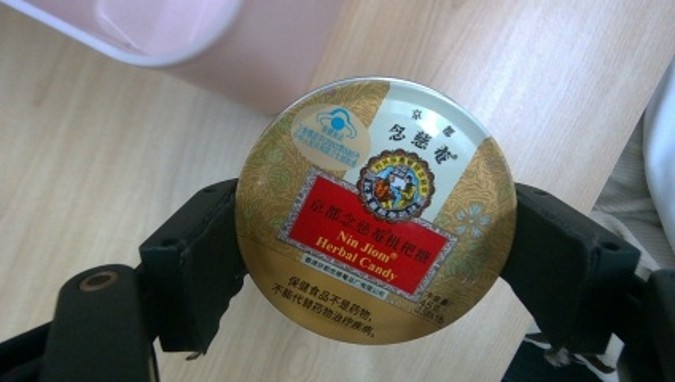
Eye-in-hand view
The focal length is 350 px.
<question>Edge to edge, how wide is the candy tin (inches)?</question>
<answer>2.7</answer>
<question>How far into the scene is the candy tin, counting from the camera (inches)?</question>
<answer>3.3</answer>
